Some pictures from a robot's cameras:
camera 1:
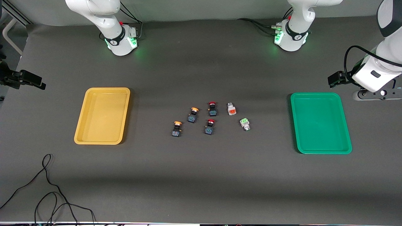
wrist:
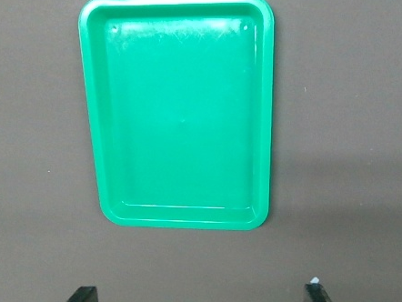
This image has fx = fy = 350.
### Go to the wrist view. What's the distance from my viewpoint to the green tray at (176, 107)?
Around 0.533 m.

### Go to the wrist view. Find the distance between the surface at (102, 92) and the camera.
Maybe 0.532 m.

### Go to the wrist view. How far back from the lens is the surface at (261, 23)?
The surface at (261, 23) sits about 0.466 m away.

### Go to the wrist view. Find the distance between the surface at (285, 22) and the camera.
0.481 m.

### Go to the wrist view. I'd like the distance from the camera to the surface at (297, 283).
I'd say 0.571 m.

